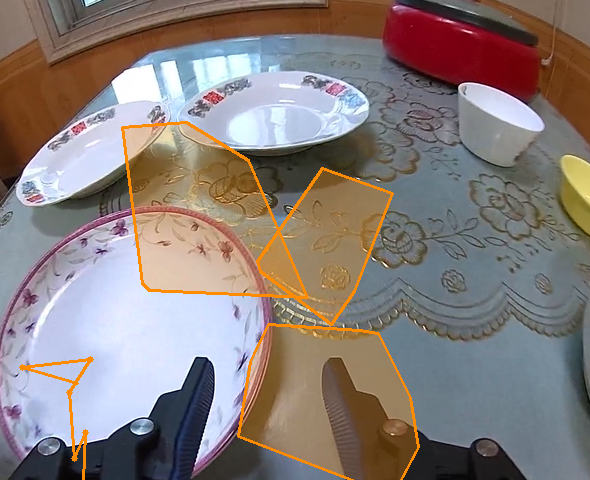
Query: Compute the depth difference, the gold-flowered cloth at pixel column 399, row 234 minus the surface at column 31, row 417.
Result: Relative to the surface at column 31, row 417, the gold-flowered cloth at pixel column 399, row 234 is further back by 11.1 cm.
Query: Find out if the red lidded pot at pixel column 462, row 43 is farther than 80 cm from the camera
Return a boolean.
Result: false
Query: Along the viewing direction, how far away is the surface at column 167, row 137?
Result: The photo places the surface at column 167, row 137 at a depth of 35.6 cm.
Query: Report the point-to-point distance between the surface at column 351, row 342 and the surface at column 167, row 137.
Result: The Euclidean distance from the surface at column 351, row 342 to the surface at column 167, row 137 measures 31.6 cm.
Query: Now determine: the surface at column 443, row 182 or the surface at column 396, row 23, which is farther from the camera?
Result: Comparing how far the surface at column 443, row 182 and the surface at column 396, row 23 are from the camera, the farther is the surface at column 396, row 23.
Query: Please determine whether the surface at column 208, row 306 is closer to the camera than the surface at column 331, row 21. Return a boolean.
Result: true
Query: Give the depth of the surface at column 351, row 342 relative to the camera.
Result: From where the picture was taken, the surface at column 351, row 342 is about 18.5 cm away.
